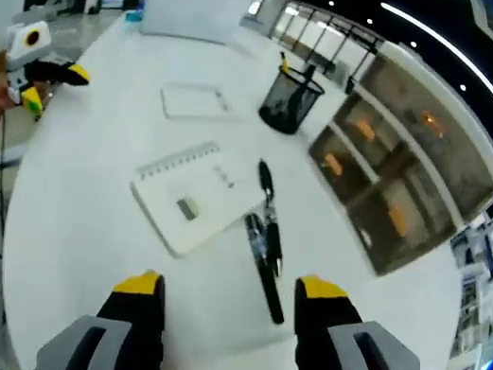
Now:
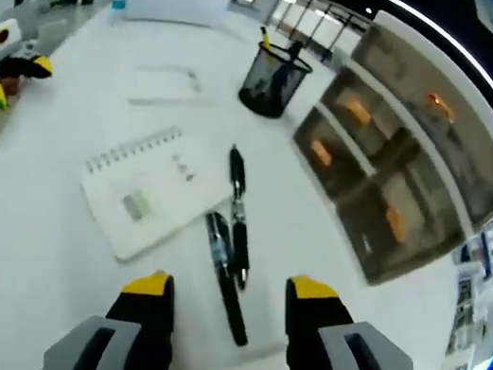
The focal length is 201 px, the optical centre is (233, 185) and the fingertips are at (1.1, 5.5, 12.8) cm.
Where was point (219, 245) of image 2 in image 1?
[258, 240]
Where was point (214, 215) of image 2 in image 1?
[252, 216]
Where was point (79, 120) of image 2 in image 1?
[119, 130]
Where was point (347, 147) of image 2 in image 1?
[355, 159]
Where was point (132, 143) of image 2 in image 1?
[177, 154]
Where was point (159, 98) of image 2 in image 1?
[191, 115]
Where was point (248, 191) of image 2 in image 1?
[277, 197]
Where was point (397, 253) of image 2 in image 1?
[401, 246]
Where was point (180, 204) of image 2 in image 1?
[226, 207]
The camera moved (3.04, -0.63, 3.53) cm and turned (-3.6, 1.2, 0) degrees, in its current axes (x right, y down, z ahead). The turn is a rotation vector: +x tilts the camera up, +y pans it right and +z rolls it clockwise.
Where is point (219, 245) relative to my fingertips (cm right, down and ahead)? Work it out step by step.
Match in image 1: (258, 240)
Lens distortion: small
With the camera's turn undone = (258, 240) rotated by (3.6, -1.2, 0) degrees = (253, 227)
Disparity in x = 253 - 219 = 34 px
Pixels from centre = 253 - 233 = 20 px
Depth = (focal length * move right - pixels from centre * move ahead) / disparity = (201 * 3.04 - 20 * 3.53) / 34 = (611.04 - 70.6) / 34 = 540.44 / 34 = 15.9 cm
Right of the camera ~ -1.1 cm
Down from the camera ~ 4.9 cm
Offset = (right, down, depth) - fingertips = (-1.1, 4.9, 15.9) - (1.1, 5.5, 12.8) = (-2.2, -0.6, 3.1) cm
Is that point where the fingertips would close? no
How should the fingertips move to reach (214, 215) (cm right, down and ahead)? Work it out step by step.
Match in image 1: (252, 216)
Lens distortion: small
With the camera's turn undone = (252, 216) rotated by (3.6, -1.2, 0) degrees = (248, 203)
Disparity in x = 248 - 214 = 34 px
Pixels from centre = 248 - 233 = 15 px
Depth = (focal length * move right - pixels from centre * move ahead) / disparity = (201 * 3.04 - 15 * 3.53) / 34 = (611.04 - 52.95) / 34 = 558.09 / 34 = 16.4 cm
Right of the camera = (x - centre x) * depth / focal length = (214 - 233) * 16.4 / 201 = -1.6 cm
Down from the camera = (y - centre y) * depth / focal length = (215 - 185) * 16.4 / 201 = 2.4 cm
Offset = (right, down, depth) - fingertips = (-1.6, 2.4, 16.4) - (1.1, 5.5, 12.8) = (-2.7, -3.1, 3.6) cm
Is that point where the fingertips would close? no
